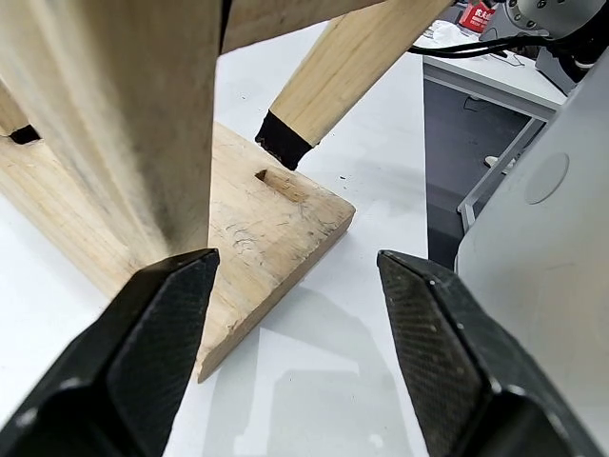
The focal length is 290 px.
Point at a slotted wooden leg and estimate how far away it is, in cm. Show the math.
Location: (363, 42)
Endpoints: (319, 38), (370, 86)
Apparent size = √((370 - 319)² + (86 - 38)²) = 70 px
Physical size ≈ 3.4 cm
Distance from the camera = focal length · physical size / apparent size = 290 · 3.4 / 70 = 14.1 cm
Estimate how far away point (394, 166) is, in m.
0.296
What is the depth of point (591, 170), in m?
0.085
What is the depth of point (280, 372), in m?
0.138
